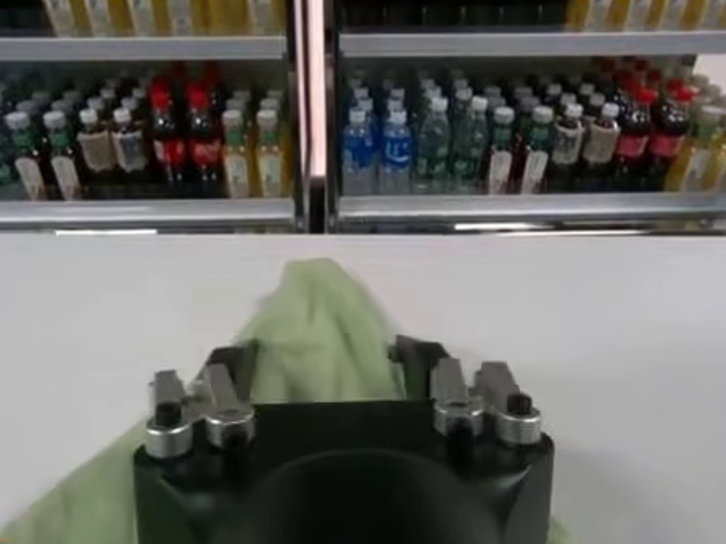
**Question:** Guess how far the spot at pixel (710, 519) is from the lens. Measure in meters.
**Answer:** That's 0.145 meters.

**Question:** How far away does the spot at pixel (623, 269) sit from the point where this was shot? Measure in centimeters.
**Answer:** The camera is 22.4 centimeters from the spot at pixel (623, 269).

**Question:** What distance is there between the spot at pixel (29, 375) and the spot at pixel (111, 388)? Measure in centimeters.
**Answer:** About 2.9 centimeters apart.

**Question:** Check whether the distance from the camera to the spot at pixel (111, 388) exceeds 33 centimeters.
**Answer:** Nope

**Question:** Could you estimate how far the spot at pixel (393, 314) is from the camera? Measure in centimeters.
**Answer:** 20.1 centimeters, roughly.

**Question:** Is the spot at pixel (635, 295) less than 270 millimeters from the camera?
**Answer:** Yep

